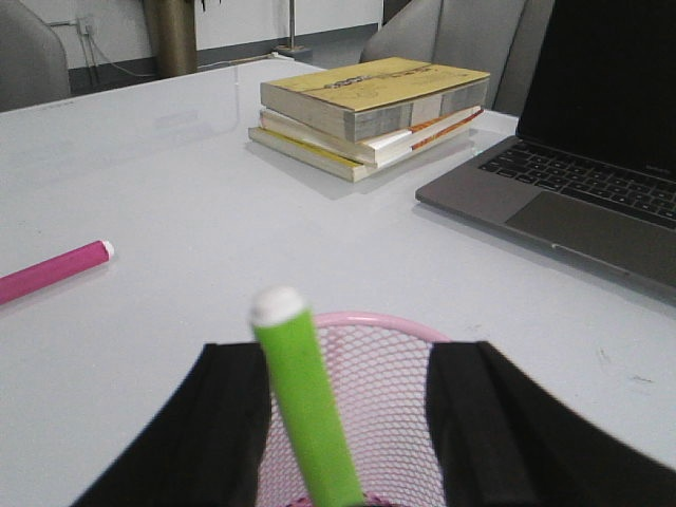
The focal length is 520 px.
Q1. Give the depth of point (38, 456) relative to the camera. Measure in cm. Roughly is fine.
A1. 24cm

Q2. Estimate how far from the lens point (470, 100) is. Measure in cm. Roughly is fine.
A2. 57cm

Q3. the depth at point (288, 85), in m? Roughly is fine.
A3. 0.54m

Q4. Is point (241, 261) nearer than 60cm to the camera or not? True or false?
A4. true

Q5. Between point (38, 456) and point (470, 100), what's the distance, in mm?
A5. 503mm

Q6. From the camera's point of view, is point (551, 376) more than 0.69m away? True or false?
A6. false

